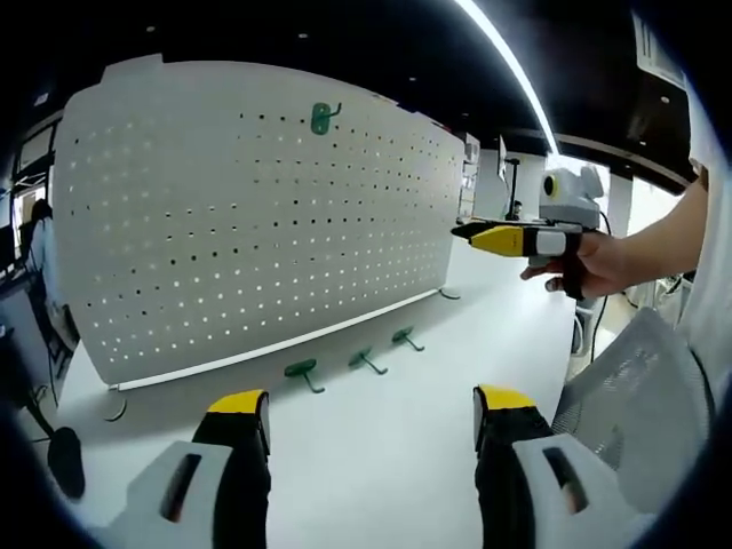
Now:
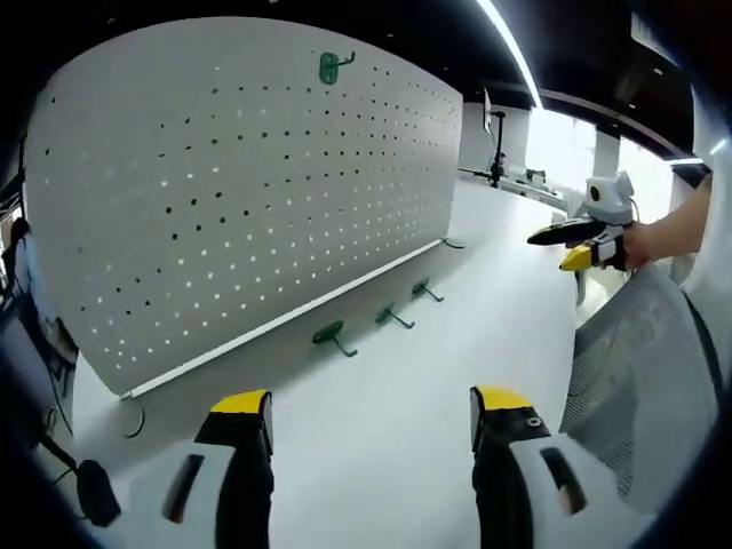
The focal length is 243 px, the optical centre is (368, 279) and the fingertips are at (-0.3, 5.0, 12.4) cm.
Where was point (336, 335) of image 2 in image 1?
[307, 371]
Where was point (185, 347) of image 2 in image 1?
[172, 358]
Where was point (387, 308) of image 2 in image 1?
[362, 353]
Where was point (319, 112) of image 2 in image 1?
[312, 161]
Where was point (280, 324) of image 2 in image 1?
[266, 353]
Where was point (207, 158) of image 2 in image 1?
[209, 195]
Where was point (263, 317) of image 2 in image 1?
[246, 344]
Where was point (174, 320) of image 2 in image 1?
[166, 332]
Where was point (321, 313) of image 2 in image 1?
[302, 350]
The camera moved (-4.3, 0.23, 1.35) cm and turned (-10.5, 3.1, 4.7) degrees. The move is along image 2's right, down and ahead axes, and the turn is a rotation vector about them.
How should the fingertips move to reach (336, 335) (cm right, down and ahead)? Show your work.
Same point in image 1: (307, 371)
Lens distortion: too large to triangulate
Depth by eye ≈ 29.3 cm
Right of the camera ≈ -4.1 cm
Down from the camera ≈ 6.8 cm
From the fingertips = (right, down, depth) − fingertips = (-4.1, 6.8, 29.3) − (-0.3, 5.0, 12.4) = (-3.8, 1.8, 16.9) cm
Between the fingers? no
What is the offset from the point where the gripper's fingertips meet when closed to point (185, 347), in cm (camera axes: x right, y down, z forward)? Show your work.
Same point in image 1: (172, 358)
Lens distortion: too large to triangulate
Depth by eye ≈ 20.8 cm
Right of the camera ≈ -20.7 cm
Down from the camera ≈ 7.6 cm
From the fingertips = (right, down, depth) − fingertips = (-20.7, 7.6, 20.8) − (-0.3, 5.0, 12.4) = (-20.4, 2.6, 8.4) cm
Between the fingers? no
